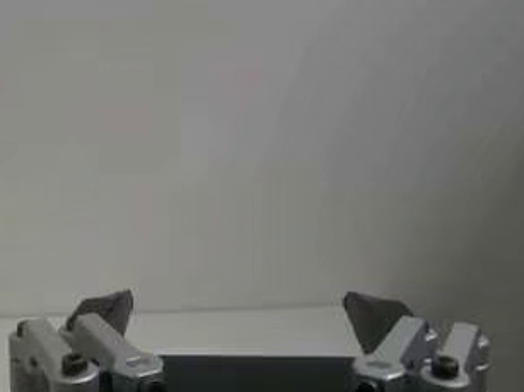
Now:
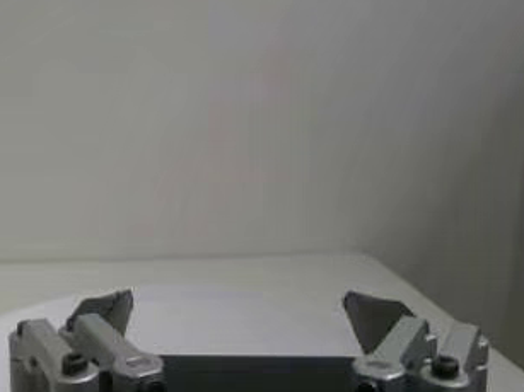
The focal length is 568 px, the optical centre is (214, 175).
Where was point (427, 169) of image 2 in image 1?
[448, 222]
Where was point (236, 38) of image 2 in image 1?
[254, 95]
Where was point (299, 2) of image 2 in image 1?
[316, 59]
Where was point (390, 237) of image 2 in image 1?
[411, 291]
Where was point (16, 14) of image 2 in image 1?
[40, 76]
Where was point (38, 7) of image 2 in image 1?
[61, 69]
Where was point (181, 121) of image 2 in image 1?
[201, 178]
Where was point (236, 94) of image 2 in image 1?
[255, 150]
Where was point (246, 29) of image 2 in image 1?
[264, 87]
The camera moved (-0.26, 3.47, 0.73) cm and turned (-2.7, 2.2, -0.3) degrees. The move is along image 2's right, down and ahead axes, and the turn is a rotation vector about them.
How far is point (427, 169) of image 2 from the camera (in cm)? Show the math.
In image 1: (448, 222)
Lens distortion: small
Without the rotation = (448, 222) rotated by (2.7, -2.2, 0.3) degrees = (422, 196)
Disparity in y = 196 - 169 = 27 px
Pixels from centre = 196 - 175 = 21 px
Depth = (focal length * move down - pixels from centre * move ahead) / disparity = (568 * 3.47 - 21 * 0.73) / 27 = (1970.96 - 15.33) / 27 = 1955.63 / 27 = 72.4 cm
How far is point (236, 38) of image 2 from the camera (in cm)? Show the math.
In image 1: (254, 95)
Lens distortion: small
Without the rotation = (254, 95) rotated by (2.7, -2.2, 0.3) degrees = (233, 68)
Disparity in y = 68 - 38 = 30 px
Pixels from centre = 68 - 175 = -107 px
Depth = (focal length * move down - pixels from centre * move ahead) / disparity = (568 * 3.47 - (-107) * 0.73) / 30 = (1970.96 - (-78.11)) / 30 = 2049.07 / 30 = 68.3 cm
